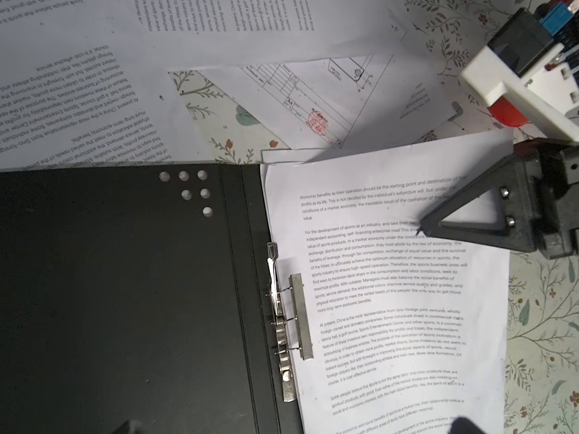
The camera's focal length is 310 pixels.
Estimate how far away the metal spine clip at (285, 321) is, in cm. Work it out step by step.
True size ≈ 3.2 cm
Endpoints: (272, 323), (307, 318)
Apparent size = √((307 - 272)² + (323 - 318)²) = 35 px
Depth = focal length · true size / apparent size = 310 · 3.2 / 35 = 28.3 cm
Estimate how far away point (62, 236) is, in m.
0.23
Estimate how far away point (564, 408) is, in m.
0.40
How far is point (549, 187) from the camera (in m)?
0.21
